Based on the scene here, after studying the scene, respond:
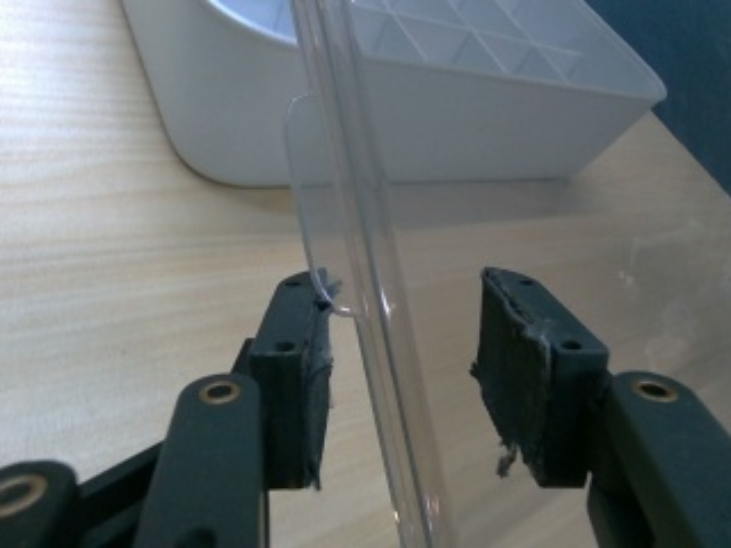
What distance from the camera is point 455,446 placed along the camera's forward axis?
0.149 metres

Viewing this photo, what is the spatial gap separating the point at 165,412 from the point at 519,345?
12.1cm

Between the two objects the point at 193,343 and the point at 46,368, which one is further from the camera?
the point at 193,343

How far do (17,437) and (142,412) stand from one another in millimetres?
33

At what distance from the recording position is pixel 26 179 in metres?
0.181

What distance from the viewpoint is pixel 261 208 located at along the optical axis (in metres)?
0.226

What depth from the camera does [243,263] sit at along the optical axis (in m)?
0.205

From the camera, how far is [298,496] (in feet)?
0.531

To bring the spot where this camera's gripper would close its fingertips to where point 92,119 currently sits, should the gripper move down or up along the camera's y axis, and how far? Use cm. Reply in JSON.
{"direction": "up", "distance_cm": 7.3}

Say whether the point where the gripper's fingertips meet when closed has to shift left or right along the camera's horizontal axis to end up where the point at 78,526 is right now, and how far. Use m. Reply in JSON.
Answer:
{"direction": "left", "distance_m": 0.043}

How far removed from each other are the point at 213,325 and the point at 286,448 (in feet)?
0.384

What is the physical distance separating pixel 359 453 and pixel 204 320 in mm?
75

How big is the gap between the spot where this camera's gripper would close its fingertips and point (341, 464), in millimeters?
89

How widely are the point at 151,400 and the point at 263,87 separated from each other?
114mm

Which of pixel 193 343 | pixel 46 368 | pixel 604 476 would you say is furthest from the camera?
pixel 193 343

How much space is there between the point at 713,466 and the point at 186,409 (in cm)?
6.4

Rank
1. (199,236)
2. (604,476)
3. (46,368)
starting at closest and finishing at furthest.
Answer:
(604,476)
(46,368)
(199,236)

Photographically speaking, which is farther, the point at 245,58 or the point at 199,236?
the point at 199,236

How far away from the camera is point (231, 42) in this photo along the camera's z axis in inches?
6.43

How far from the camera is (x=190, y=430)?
2.43 inches

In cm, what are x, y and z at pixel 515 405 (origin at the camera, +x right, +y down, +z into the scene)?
(2.6, 2.3, 8.6)

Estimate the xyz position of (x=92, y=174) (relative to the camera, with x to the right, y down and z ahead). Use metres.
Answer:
(-0.109, -0.040, 0.195)

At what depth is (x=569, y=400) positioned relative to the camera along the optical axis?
2.94 inches

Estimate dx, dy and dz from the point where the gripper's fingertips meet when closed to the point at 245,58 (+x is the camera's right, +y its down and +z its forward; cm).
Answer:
(-5.1, -8.0, 5.4)

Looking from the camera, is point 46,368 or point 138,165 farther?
point 138,165

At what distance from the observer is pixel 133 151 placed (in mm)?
210

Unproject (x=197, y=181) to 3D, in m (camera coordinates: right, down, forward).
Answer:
(-0.074, -0.041, 0.218)
